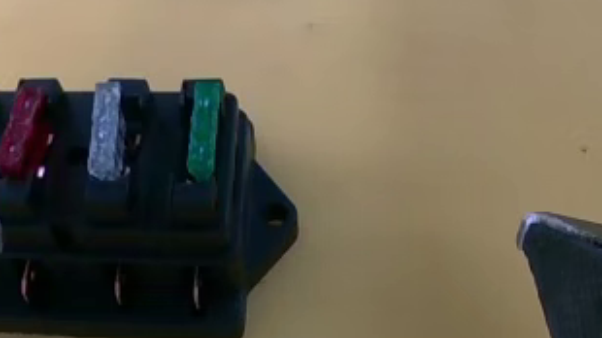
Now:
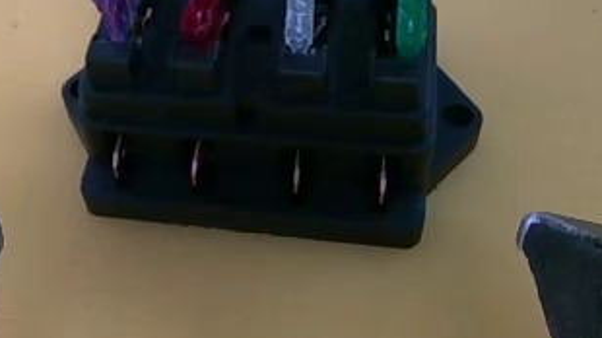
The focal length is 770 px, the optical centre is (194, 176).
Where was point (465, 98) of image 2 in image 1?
[281, 194]
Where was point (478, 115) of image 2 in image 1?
[294, 211]
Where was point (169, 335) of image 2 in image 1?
out of view
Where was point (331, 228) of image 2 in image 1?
[158, 332]
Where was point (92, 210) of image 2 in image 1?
out of view
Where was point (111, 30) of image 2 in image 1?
out of view
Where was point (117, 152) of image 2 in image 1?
out of view
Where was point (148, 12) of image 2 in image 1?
out of view
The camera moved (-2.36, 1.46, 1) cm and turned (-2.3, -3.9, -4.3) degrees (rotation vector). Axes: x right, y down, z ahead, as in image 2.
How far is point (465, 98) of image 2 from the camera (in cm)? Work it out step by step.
Same point in image 1: (281, 194)
Lens distortion: small
Without the rotation = (281, 194) rotated by (2.3, 3.9, 4.3) degrees = (334, 172)
Disparity in x = 334 - 465 = -131 px
Pixels from centre = 334 - 194 = 140 px
Depth = (focal length × move right - pixels from centre × move ahead) / disparity = (770 × (-2.36) - 140 × 1) / (-131) = (-1817.2 - 140) / (-131) = -1957.2 / (-131) = 14.9 cm
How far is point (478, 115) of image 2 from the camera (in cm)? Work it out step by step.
Same point in image 1: (294, 211)
Lens distortion: small
Without the rotation = (294, 211) rotated by (2.3, 3.9, 4.3) degrees = (346, 190)
Disparity in x = 346 - 478 = -132 px
Pixels from centre = 346 - 194 = 152 px
Depth = (focal length × move right - pixels from centre × move ahead) / disparity = (770 × (-2.36) - 152 × 1) / (-132) = (-1817.2 - 152) / (-132) = -1969.2 / (-132) = 14.9 cm
